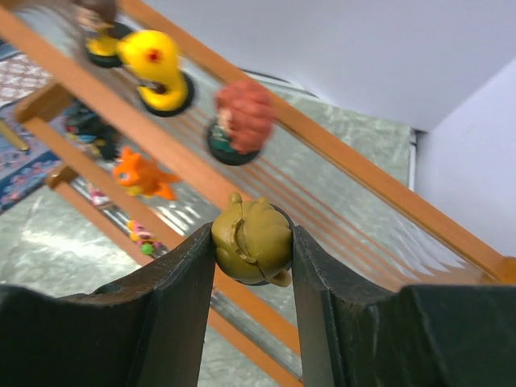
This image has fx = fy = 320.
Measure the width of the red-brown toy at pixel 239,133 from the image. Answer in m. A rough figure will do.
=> 0.04 meters
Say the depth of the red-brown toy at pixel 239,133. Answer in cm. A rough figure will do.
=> 20 centimeters
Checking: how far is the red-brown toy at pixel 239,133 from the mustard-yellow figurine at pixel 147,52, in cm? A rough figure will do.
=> 7 centimeters
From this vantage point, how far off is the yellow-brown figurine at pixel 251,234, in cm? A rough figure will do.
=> 12 centimeters
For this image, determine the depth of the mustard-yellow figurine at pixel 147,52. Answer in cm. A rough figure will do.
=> 19 centimeters
